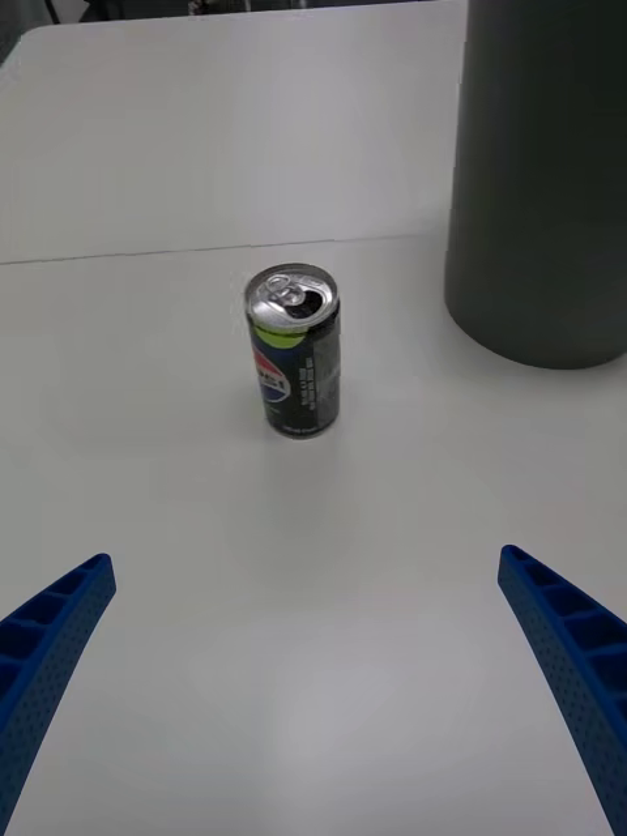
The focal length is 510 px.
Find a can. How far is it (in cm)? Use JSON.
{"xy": [294, 323], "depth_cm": 26.7}
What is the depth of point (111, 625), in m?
0.282
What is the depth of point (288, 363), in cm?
28.6
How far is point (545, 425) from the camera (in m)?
0.347
